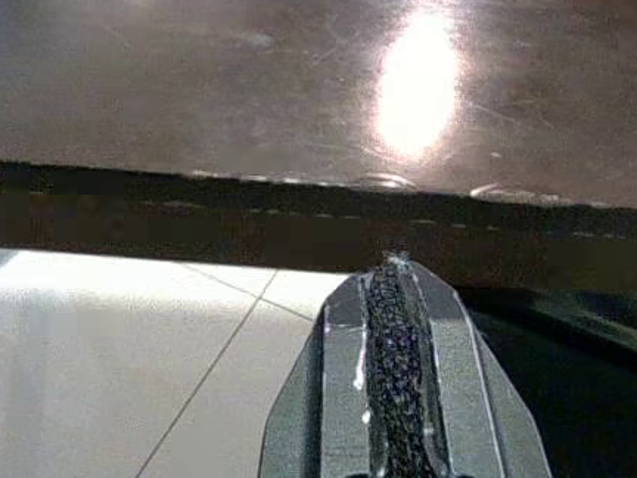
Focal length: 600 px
<question>Report the depth value at the surface at x=22, y=171. I need it in cm.</question>
<answer>23.3 centimetres.</answer>
<question>Report the depth value at the surface at x=593, y=101. I need it in cm.</question>
<answer>28.7 centimetres.</answer>
<question>Report the depth value at the surface at x=525, y=229. I need it in cm.</question>
<answer>23.9 centimetres.</answer>
